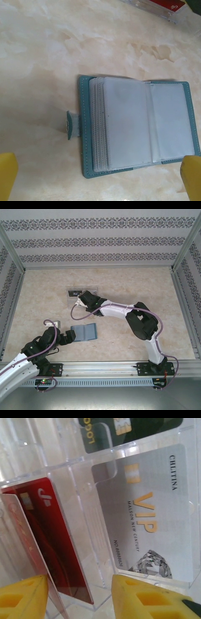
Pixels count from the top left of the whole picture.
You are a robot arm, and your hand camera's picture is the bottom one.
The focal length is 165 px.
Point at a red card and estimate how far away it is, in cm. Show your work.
Pixel: (56, 543)
Endpoints: (24, 482), (92, 603)
Size in pixels = sqrt((92 - 24)^2 + (603 - 482)^2) = 139 px
Physical size: about 8.8 cm
Distance from the camera = focal length * physical size / size in pixels = 165 * 8.8 / 139 = 10.4 cm
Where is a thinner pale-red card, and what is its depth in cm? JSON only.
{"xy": [22, 529], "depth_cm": 11.4}
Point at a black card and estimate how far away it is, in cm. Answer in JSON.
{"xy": [133, 426], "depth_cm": 8.5}
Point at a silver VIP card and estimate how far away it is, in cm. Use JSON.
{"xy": [146, 514], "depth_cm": 10.2}
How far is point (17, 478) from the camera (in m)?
0.124
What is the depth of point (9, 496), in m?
0.105
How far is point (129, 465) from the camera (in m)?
0.095
